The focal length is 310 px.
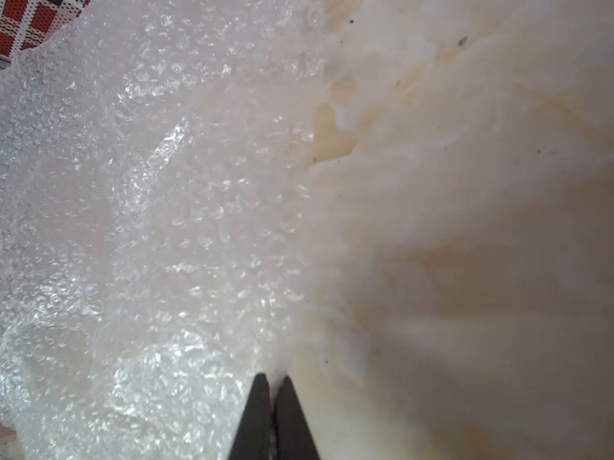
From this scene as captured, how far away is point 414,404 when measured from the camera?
0.103m

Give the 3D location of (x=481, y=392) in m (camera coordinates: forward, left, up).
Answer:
(0.095, -0.047, -0.042)

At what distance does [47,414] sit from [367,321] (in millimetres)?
211

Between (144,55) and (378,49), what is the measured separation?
0.132 m

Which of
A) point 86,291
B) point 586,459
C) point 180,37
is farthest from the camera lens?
point 86,291

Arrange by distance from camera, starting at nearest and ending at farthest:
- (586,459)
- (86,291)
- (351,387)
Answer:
(586,459)
(351,387)
(86,291)

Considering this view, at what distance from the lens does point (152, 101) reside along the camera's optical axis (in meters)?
0.160

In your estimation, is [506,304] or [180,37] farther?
[180,37]

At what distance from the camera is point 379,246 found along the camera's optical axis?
0.114 metres

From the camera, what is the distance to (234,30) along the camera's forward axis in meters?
0.138

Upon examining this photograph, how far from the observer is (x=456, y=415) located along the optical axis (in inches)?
3.83

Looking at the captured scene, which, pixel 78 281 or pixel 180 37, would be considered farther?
pixel 78 281

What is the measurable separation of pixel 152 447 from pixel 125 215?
0.370ft

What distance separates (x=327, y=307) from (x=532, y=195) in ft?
0.231

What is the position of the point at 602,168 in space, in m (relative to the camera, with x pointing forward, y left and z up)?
(0.086, -0.070, 0.014)

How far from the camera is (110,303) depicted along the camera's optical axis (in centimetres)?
16.5

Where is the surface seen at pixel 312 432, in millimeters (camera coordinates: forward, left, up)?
(122, -1, -72)

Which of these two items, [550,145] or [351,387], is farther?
[351,387]

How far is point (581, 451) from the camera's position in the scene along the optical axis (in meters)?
0.084

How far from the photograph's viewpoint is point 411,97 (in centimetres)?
11.3

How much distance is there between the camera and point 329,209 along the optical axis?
126 mm
